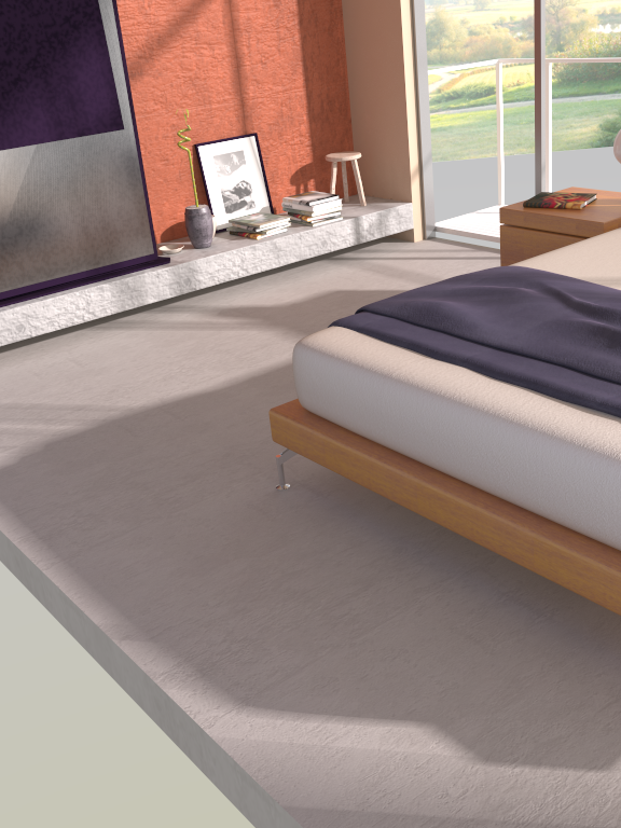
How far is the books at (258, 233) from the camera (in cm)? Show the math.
Edge pixels: (229, 233), (287, 231)
Physical size ≈ 36.3 cm
Size in pixels = √((287 - 229)² + (233 - 231)²) = 58 px
Focal length ≈ 960 px
Depth = focal length · physical size / size in pixels = 960 · 36.3 / 58 = 600.8 cm
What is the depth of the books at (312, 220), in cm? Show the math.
Edge pixels: (290, 221), (342, 218)
Physical size ≈ 33.6 cm
Size in pixels = √((342 - 290)² + (221 - 218)²) = 52 px
Depth = focal length · physical size / size in pixels = 960 · 33.6 / 52 = 620.3 cm
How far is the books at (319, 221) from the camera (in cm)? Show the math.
Edge pixels: (290, 221), (342, 219)
Physical size ≈ 33.6 cm
Size in pixels = √((342 - 290)² + (221 - 219)²) = 52 px
Depth = focal length · physical size / size in pixels = 960 · 33.6 / 52 = 620.3 cm
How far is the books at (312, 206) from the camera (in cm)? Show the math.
Edge pixels: (282, 206), (342, 204)
Physical size ≈ 38.7 cm
Size in pixels = √((342 - 282)² + (206 - 204)²) = 60 px
Depth = focal length · physical size / size in pixels = 960 · 38.7 / 60 = 619.2 cm
